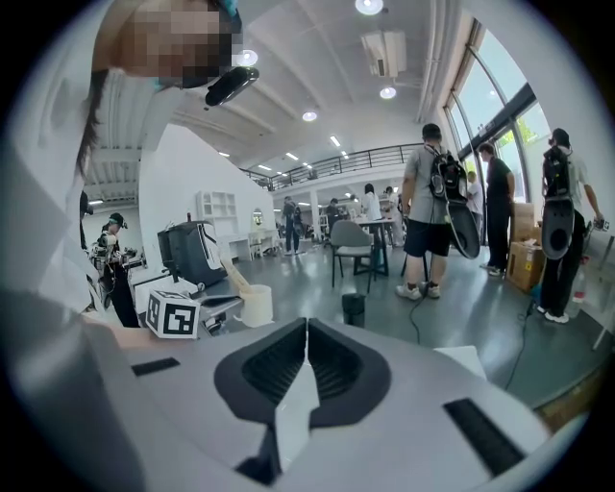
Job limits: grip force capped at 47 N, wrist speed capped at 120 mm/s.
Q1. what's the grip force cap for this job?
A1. The grip force cap is 47 N.

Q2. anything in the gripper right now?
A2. A thin whitish flat piece sits between the jaws, but I can't tell whether it's a held object or part of the gripper.

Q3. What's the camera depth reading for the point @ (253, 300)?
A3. 0.33 metres.

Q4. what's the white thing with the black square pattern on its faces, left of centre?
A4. It's a cube with black-and-white fiducial-style markers on it.

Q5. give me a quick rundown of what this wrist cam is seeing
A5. It's a fisheye view of a large bright indoor space with white walls, a grey floor, tall windows on the right and a railed upper level at the back. Several people are standing around, some wearing caps and backpacks, and someone is leaning in close at the top left. The dark gripper jaws are at the bottom, with a marker cube and a pale cup-like container just beyond them.

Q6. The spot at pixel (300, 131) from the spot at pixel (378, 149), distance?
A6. 3.83 metres.

